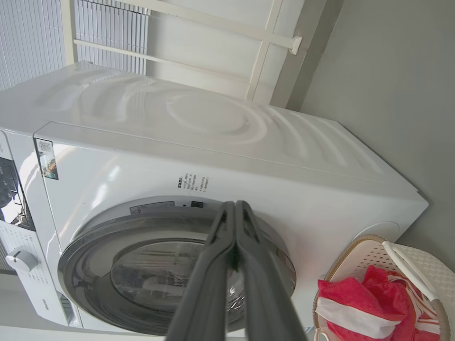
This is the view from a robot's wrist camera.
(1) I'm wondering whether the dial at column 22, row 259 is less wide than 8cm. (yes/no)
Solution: Yes
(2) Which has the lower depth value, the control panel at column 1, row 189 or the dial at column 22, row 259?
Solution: The control panel is closest.
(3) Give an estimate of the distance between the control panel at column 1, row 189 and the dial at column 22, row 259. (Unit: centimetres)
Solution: approx 17cm
